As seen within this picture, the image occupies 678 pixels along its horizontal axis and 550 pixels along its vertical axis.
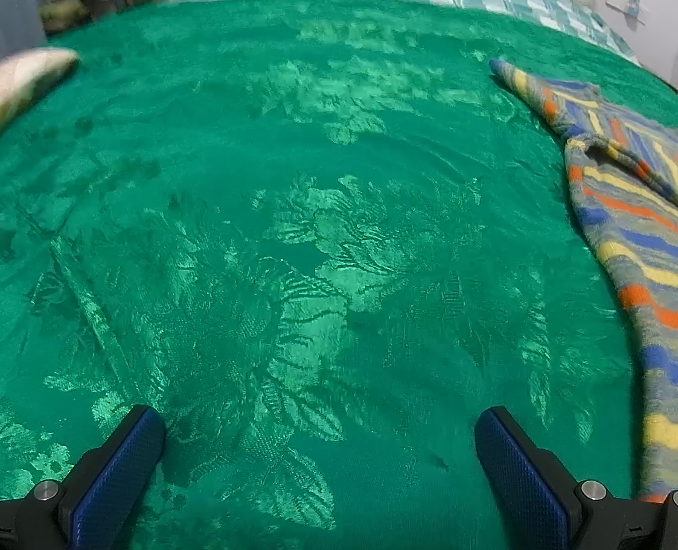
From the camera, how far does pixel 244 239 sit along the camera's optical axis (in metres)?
0.121

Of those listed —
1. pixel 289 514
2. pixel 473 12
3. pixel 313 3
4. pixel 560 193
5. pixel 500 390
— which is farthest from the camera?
pixel 473 12

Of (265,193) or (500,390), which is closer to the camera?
(500,390)

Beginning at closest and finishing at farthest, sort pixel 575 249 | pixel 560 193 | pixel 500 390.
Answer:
pixel 500 390 → pixel 575 249 → pixel 560 193

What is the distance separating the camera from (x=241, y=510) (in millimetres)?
69

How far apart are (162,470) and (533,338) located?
10.9 cm

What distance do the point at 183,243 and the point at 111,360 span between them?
4.6 centimetres

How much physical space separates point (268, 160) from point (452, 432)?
0.412ft

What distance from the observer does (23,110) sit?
0.243m

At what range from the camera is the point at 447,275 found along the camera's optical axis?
116mm

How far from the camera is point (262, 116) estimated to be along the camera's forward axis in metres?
0.180

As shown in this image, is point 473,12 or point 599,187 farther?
point 473,12

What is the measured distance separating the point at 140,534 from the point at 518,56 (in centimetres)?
46.8

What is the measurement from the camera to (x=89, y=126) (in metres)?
0.191

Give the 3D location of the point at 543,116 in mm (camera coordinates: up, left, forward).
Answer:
(108, -136, 207)

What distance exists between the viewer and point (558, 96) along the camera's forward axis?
259 mm

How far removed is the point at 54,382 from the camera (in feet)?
0.271

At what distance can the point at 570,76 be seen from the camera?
1.045ft

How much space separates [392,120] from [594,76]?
373mm

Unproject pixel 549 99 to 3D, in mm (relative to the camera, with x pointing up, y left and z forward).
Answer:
(123, -146, 207)

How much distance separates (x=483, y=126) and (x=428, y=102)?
37 mm

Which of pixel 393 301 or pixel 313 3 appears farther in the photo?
pixel 313 3

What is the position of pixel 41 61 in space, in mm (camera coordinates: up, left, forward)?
(235, 306, 251)
